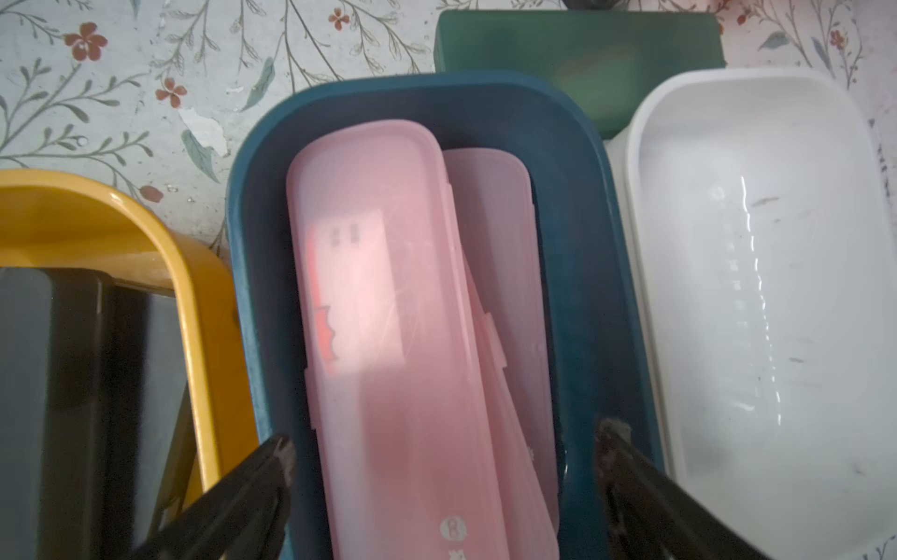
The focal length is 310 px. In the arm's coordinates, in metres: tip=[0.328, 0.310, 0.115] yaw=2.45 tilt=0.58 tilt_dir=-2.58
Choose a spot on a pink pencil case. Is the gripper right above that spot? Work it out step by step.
Pink pencil case: pixel (394, 381)
Where the gripper would land: (428, 410)
Offset right in the picture ≈ -0.015 m
Offset up in the picture ≈ 0.011 m
Picture right, in the arm's axes = (cos(yaw), sin(yaw)) = (cos(2.45), sin(2.45)) = (-0.770, 0.638)
Picture up, in the arm's axes = (-sin(yaw), cos(yaw)) = (-0.638, -0.770)
Move = offset right * picture right + offset up * picture up = -0.015 * (-0.770, 0.638) + 0.011 * (-0.638, -0.770) = (0.005, -0.018) m
Goal = tip + move = (0.328, 0.310) + (0.005, -0.018) = (0.333, 0.292) m
Distance to move = sqrt(0.005^2 + (-0.018)^2) = 0.019 m
Lined up (within 0.02 m)? 0.019 < 0.02, so yes
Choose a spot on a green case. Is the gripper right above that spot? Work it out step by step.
Green case: pixel (605, 55)
Where the gripper would land: (428, 410)
Offset right in the picture ≈ 0.123 m
Offset up in the picture ≈ 0.198 m
Picture right, in the arm's axes = (cos(yaw), sin(yaw)) = (cos(2.45), sin(2.45)) = (-0.770, 0.638)
Picture up, in the arm's axes = (-sin(yaw), cos(yaw)) = (-0.638, -0.770)
Move = offset right * picture right + offset up * picture up = 0.123 * (-0.770, 0.638) + 0.198 * (-0.638, -0.770) = (-0.221, -0.074) m
Goal = tip + move = (0.328, 0.310) + (-0.221, -0.074) = (0.107, 0.236) m
Distance to move = sqrt((-0.221)^2 + (-0.074)^2) = 0.233 m
Lined up (within 0.02 m)? 0.233 >= 0.02, so no
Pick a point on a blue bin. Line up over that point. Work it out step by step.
Blue bin: pixel (506, 111)
Where the gripper would land: (428, 410)
Offset right in the picture ≈ 0.038 m
Offset up in the picture ≈ 0.131 m
Picture right, in the arm's axes = (cos(yaw), sin(yaw)) = (cos(2.45), sin(2.45)) = (-0.770, 0.638)
Picture up, in the arm's axes = (-sin(yaw), cos(yaw)) = (-0.638, -0.770)
Move = offset right * picture right + offset up * picture up = 0.038 * (-0.770, 0.638) + 0.131 * (-0.638, -0.770) = (-0.113, -0.077) m
Goal = tip + move = (0.328, 0.310) + (-0.113, -0.077) = (0.215, 0.233) m
Distance to move = sqrt((-0.113)^2 + (-0.077)^2) = 0.137 m
Lined up before the move (within 0.02 m)? 0.137 >= 0.02, so no
